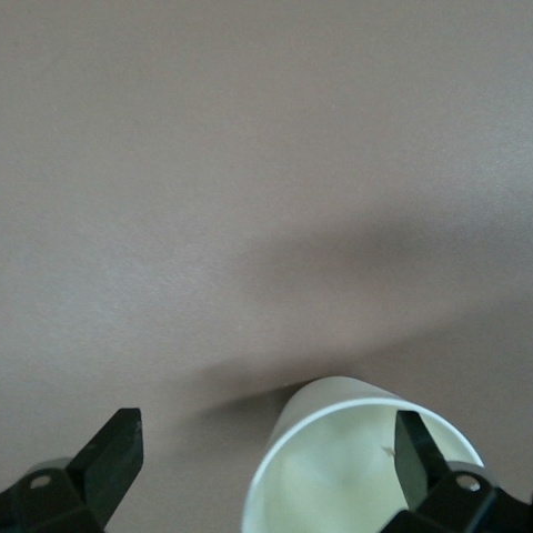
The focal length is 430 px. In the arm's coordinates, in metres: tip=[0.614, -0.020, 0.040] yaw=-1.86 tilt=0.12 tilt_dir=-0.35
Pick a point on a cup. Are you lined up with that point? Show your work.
Cup: at (325, 478)
Spot straight below the gripper: (268, 433)
Offset right in the image ≈ 0.025 m
Offset up in the image ≈ -0.038 m
Image right, in the arm's axes = (cos(yaw), sin(yaw)) = (cos(-1.86), sin(-1.86)) = (-0.285, -0.958)
Image up, in the arm's axes = (-sin(yaw), cos(yaw)) = (0.958, -0.285)
Move = offset right × image right + offset up × image up = 0.025 × (-0.285, -0.958) + (-0.038) × (0.958, -0.285) = (-0.044, -0.013) m
New position = tip + move = (0.614, -0.020) + (-0.044, -0.013) = (0.570, -0.033) m
Distance to move = √((-0.044)² + (-0.013)²) = 0.046 m
Lined up (within 0.02 m)? 0.046 ≥ 0.02, so no
